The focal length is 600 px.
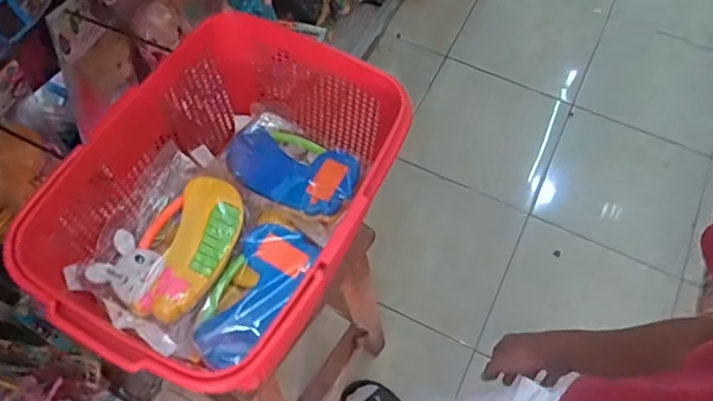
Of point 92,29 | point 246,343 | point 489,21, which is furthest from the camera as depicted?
point 489,21

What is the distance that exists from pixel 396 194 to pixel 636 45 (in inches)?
32.59

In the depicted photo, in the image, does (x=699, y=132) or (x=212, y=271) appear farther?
(x=699, y=132)

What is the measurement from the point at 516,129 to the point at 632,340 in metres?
1.183

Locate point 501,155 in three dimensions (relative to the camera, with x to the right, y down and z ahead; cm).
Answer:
(38.9, -12.1, 162.3)

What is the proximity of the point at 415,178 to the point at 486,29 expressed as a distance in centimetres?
72.9

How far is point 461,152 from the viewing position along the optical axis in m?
1.613

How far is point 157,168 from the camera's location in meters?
0.738

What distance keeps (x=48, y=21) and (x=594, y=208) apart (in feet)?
4.290

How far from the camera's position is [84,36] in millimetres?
890

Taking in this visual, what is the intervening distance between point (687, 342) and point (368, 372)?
1.004 meters

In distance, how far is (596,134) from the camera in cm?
164.0

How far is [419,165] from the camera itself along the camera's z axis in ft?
5.224

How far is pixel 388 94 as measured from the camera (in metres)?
0.657

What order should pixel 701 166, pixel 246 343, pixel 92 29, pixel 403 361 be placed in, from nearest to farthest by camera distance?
pixel 246 343
pixel 92 29
pixel 403 361
pixel 701 166

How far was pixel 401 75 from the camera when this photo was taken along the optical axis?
1.826 meters

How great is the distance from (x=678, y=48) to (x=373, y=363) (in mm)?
1226

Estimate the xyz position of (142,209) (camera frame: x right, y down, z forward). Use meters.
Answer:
(-0.263, 0.011, 0.731)

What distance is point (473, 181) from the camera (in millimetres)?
1594

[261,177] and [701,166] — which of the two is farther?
[701,166]

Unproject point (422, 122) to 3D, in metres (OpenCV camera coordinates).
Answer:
(0.177, -0.211, 1.614)

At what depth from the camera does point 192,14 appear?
3.353 feet
